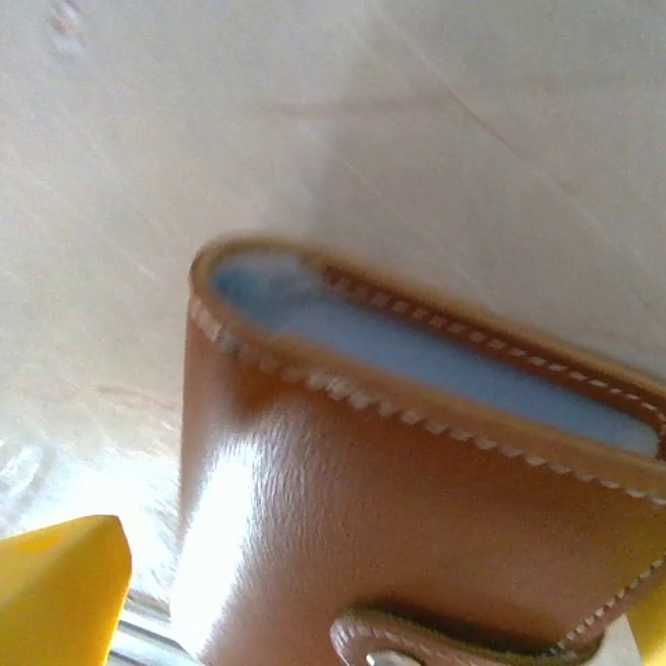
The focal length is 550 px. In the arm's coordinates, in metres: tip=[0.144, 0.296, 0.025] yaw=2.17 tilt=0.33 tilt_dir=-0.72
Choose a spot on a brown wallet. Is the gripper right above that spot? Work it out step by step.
Brown wallet: pixel (436, 500)
Spot straight below the gripper: (368, 540)
Gap right in the image ≈ 0.013 m
Gap up in the image ≈ 0.024 m
Image right, in the arm's axes = (cos(yaw), sin(yaw)) = (cos(2.17), sin(2.17)) = (-0.564, 0.826)
Image up, in the arm's axes = (-sin(yaw), cos(yaw)) = (-0.826, -0.564)
Move = gap right * image right + gap up * image up = 0.013 * (-0.564, 0.826) + 0.024 * (-0.826, -0.564) = (-0.027, -0.003) m
Target = tip + move = (0.144, 0.296) + (-0.027, -0.003) = (0.117, 0.293) m
Length of the move = sqrt((-0.027)^2 + (-0.003)^2) = 0.027 m
Lined up (within 0.02 m)? 0.027 >= 0.02, so no
